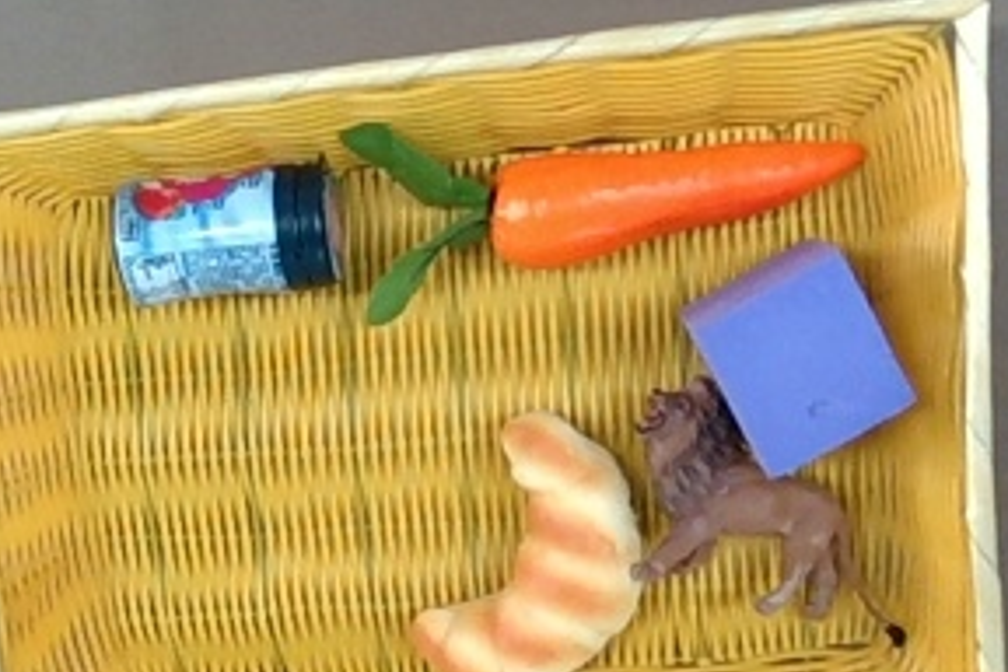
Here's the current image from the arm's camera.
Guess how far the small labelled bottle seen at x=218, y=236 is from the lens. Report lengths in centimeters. 49.6 centimeters
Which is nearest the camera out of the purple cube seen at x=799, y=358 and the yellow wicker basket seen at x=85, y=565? The purple cube
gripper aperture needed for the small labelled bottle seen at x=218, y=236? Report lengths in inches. 1.8 inches
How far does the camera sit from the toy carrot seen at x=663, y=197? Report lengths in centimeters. 50.1 centimeters
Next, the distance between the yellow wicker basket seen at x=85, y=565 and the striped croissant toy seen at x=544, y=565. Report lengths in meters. 0.195 meters
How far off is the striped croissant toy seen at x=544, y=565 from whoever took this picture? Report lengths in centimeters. 53.2 centimeters
